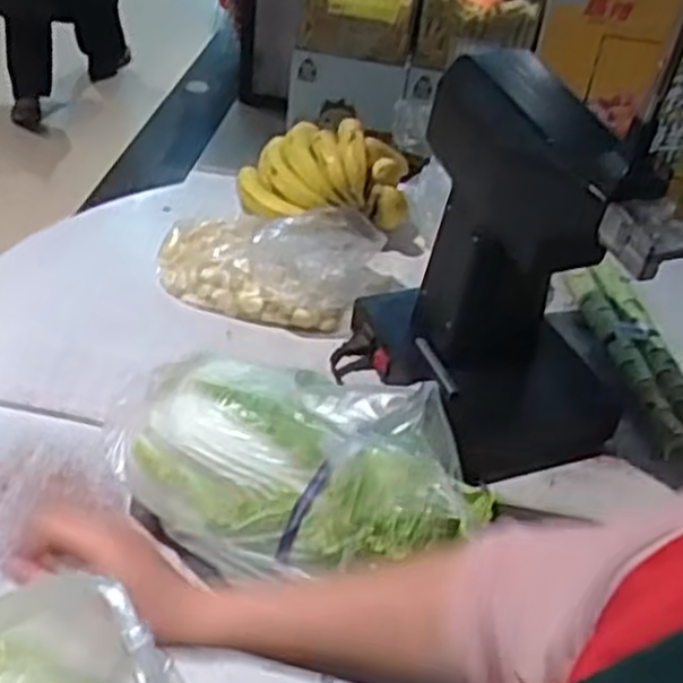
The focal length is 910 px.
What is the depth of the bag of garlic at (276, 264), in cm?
114.1
